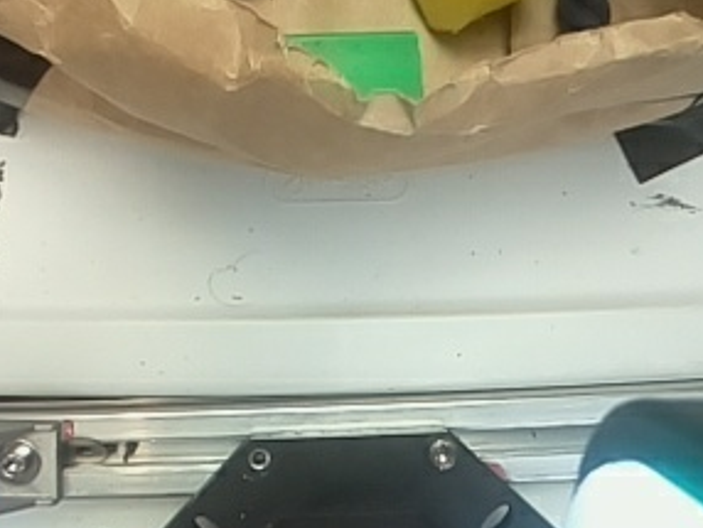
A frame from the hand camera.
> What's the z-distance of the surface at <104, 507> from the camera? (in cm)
28.9 cm.
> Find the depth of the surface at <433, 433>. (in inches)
11.3 in.
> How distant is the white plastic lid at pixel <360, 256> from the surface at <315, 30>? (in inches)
3.2 in.
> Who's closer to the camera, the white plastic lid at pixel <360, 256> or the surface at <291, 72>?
The surface at <291, 72>.
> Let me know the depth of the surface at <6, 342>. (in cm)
27.9 cm.
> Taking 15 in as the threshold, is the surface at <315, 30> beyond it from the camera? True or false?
False.
